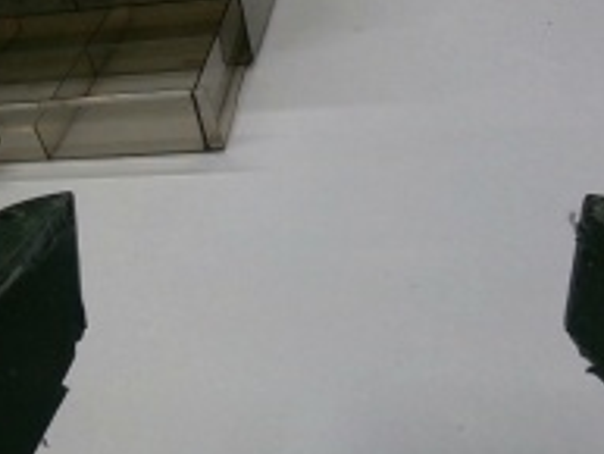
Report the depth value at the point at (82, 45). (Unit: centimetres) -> I'd estimate 32.5 cm.
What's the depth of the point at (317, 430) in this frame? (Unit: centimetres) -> It's roughly 17.6 cm from the lens.
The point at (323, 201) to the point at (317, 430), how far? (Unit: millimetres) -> ~93 mm
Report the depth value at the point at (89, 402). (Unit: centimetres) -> About 19.0 cm.
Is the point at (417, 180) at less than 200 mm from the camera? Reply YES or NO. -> NO
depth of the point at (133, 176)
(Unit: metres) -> Roughly 0.272 m from the viewpoint.
